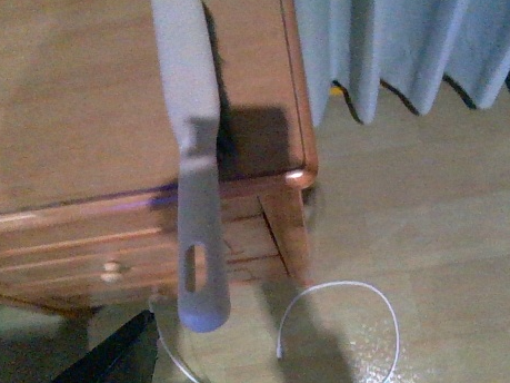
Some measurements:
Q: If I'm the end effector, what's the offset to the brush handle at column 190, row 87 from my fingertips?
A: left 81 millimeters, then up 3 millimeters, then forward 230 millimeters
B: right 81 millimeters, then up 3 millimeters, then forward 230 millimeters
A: A: left 81 millimeters, then up 3 millimeters, then forward 230 millimeters
